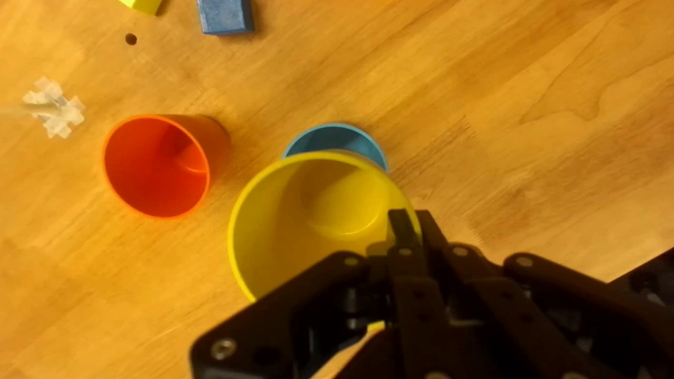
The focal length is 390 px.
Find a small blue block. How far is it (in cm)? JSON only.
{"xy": [233, 19], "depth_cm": 29.2}
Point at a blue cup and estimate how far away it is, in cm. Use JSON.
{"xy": [328, 136], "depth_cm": 32.6}
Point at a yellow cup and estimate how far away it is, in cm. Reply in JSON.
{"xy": [314, 203], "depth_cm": 22.9}
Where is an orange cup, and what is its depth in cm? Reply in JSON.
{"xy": [167, 149], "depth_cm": 35.0}
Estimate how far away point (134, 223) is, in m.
0.384
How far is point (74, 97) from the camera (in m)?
0.347
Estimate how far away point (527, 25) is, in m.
0.310
